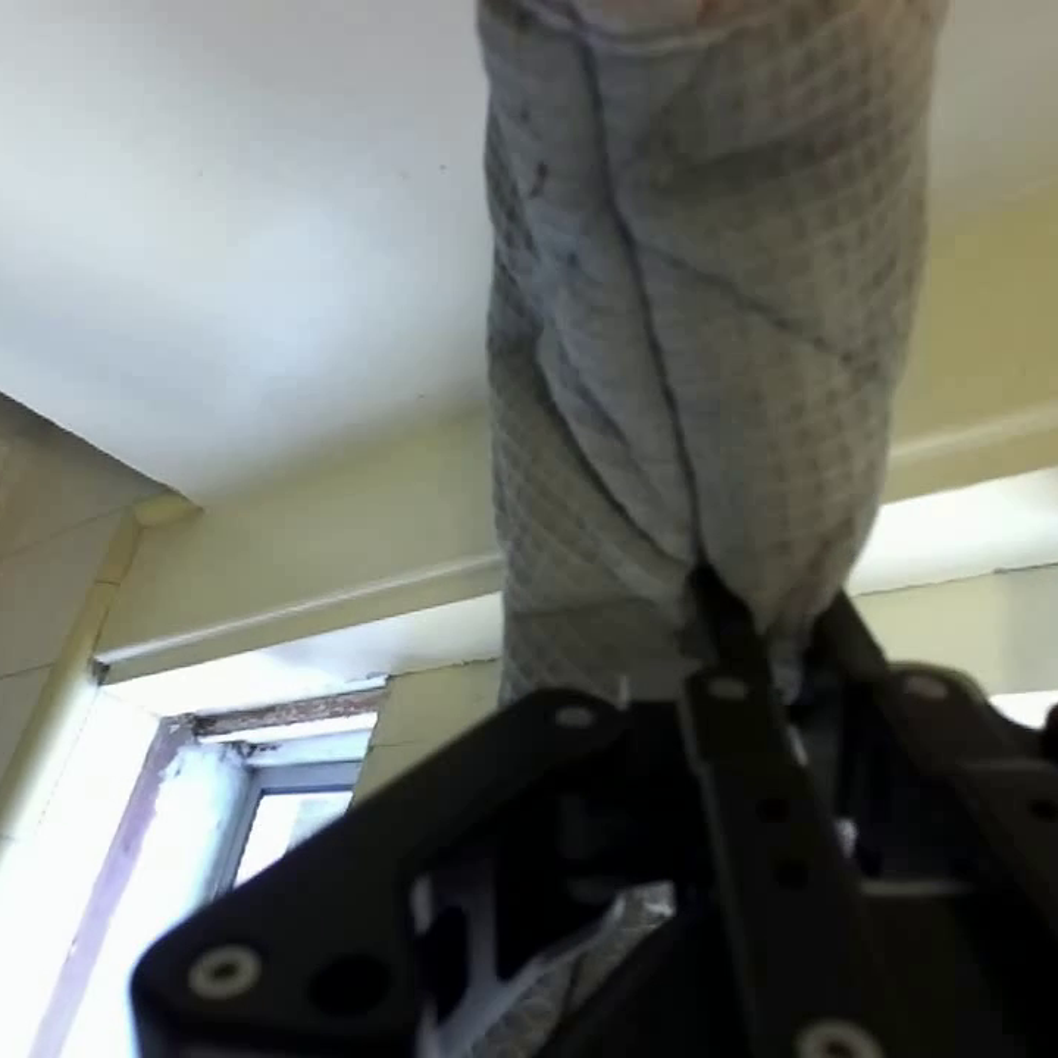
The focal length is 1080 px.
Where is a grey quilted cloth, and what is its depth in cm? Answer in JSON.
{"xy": [709, 122], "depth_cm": 12.4}
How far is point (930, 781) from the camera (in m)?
0.107
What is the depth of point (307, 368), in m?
0.465
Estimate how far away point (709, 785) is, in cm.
10.0
